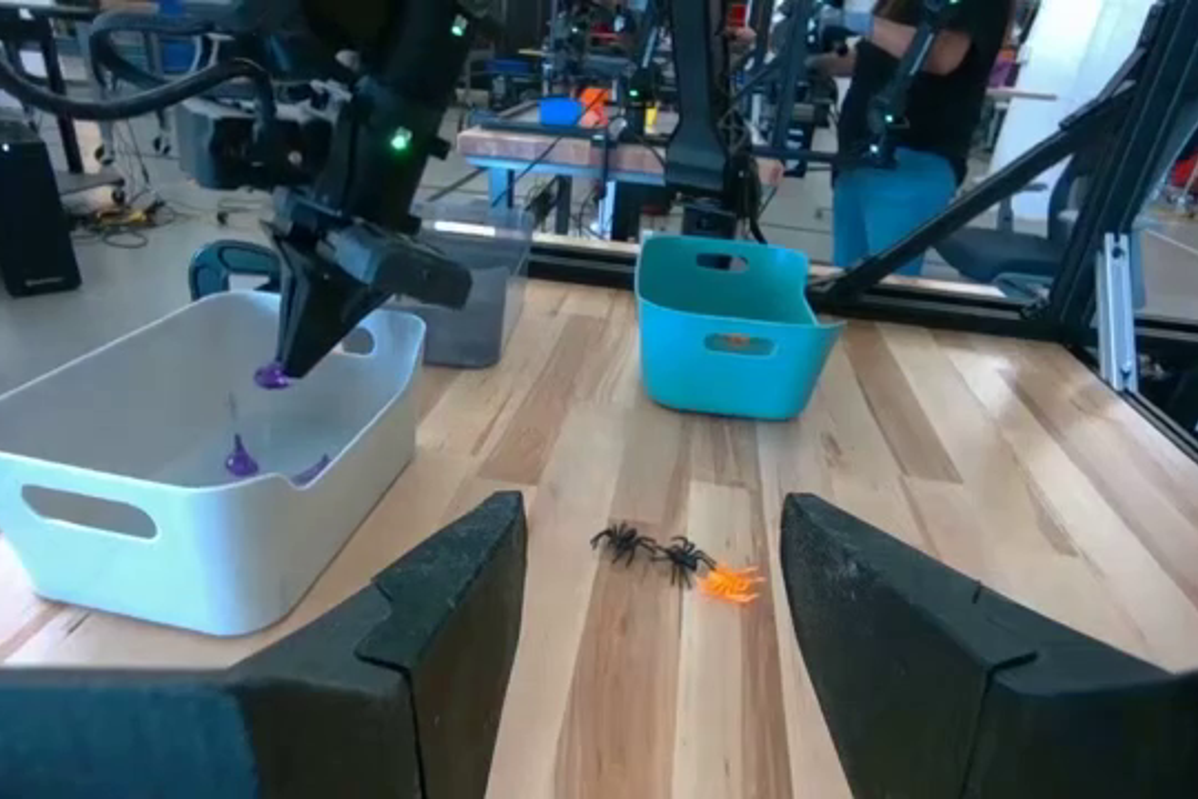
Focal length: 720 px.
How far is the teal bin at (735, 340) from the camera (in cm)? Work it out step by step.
Real span: about 12.8 cm
Edge pixels: (640, 317), (834, 340)
Span in the image = sqrt((834 - 640)^2 + (340 - 317)^2) = 195 px
Distance = focal length * real span / span in the image = 720 * 12.8 / 195 = 47.3 cm
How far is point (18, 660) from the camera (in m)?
0.29
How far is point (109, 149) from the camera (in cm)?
366.0
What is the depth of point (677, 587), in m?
0.35
